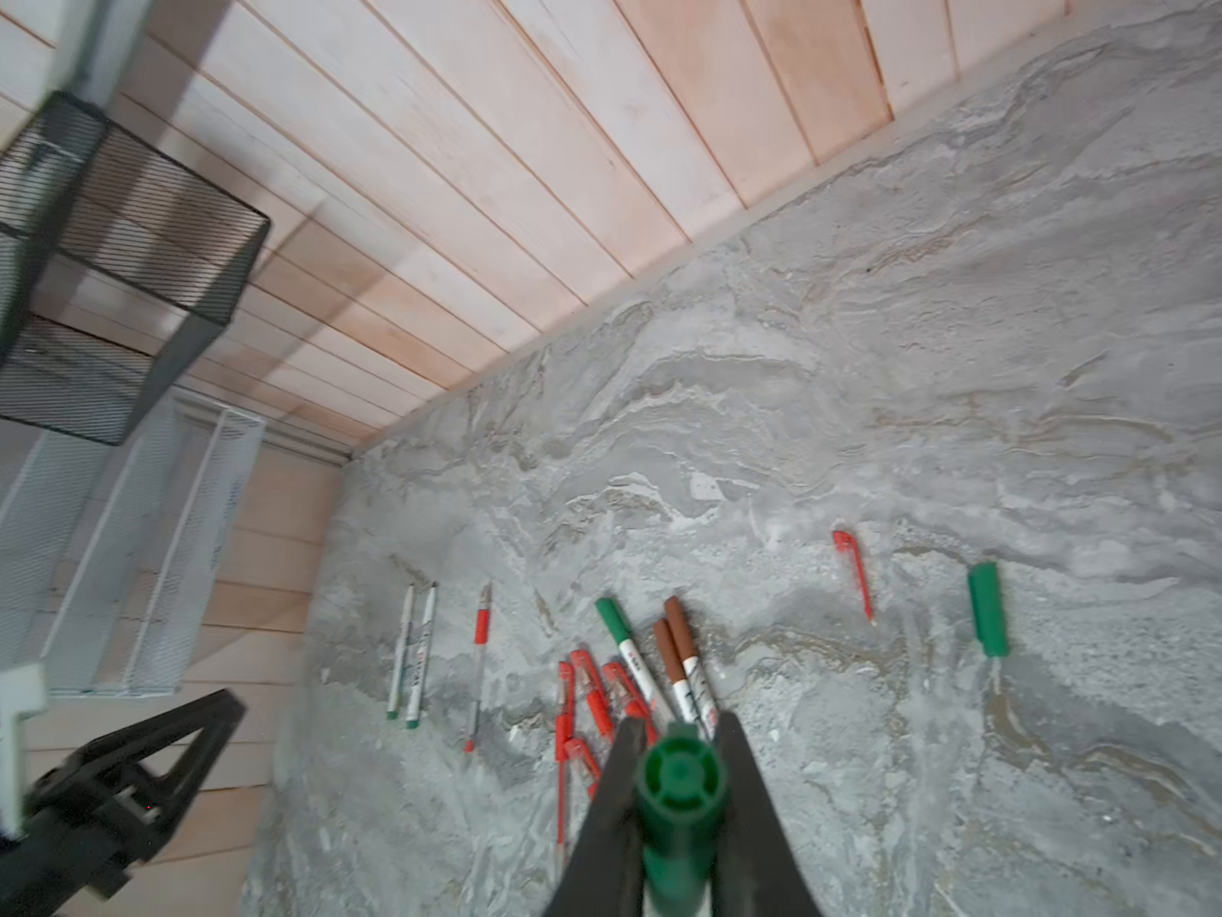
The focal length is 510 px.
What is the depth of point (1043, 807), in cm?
22.7
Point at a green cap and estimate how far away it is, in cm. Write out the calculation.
Pixel: (680, 789)
Edges: (639, 819), (722, 819)
Apparent span = 722 − 639 = 83 px
True span ≈ 1.2 cm
Depth = focal length × true span ÷ apparent span = 510 × 1.2 ÷ 83 = 7.4 cm
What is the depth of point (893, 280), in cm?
35.3
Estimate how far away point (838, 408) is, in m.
0.347
